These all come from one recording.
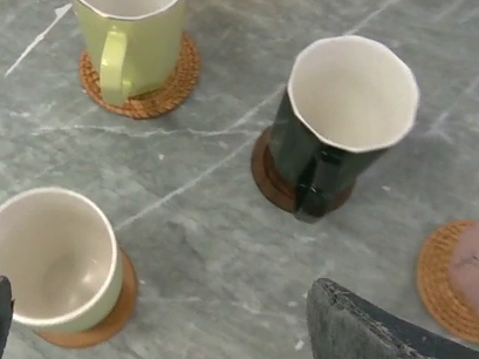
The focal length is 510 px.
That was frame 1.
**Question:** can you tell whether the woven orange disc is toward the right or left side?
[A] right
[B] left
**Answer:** [A] right

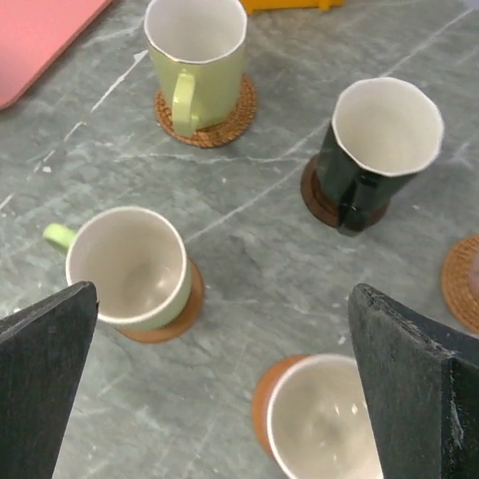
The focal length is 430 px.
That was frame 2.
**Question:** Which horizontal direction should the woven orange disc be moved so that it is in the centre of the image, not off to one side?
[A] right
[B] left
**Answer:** [B] left

